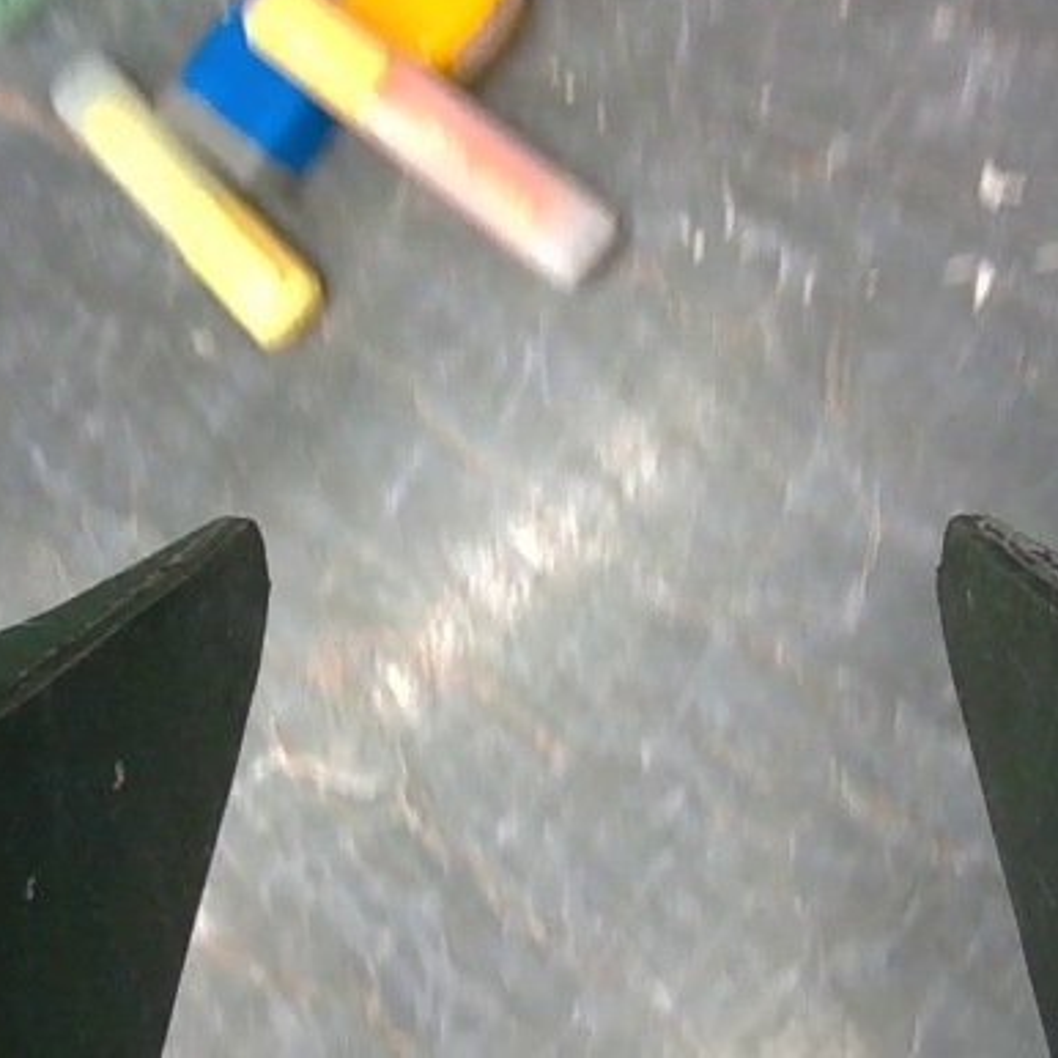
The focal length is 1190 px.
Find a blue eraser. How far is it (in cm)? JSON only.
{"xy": [228, 78], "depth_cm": 33.7}
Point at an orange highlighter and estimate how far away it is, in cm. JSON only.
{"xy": [404, 111], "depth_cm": 31.3}
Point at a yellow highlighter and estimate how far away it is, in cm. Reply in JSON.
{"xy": [220, 234], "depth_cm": 33.5}
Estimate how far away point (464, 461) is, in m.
0.32
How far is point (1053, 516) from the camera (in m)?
0.28
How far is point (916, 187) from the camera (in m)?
0.30
